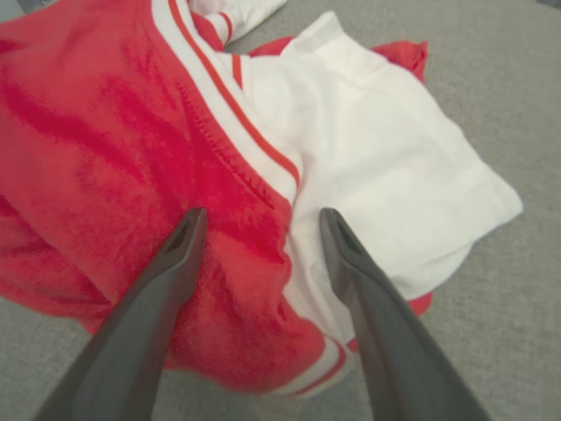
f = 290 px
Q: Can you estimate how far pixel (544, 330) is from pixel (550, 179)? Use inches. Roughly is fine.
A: I'd say 3in.
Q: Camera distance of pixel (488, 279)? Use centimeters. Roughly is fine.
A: 13cm or so.
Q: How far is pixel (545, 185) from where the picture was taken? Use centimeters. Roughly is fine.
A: Around 16cm.
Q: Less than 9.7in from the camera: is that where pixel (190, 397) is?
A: yes
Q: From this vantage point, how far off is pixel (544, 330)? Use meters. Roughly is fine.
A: Around 0.13m.
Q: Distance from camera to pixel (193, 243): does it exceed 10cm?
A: no
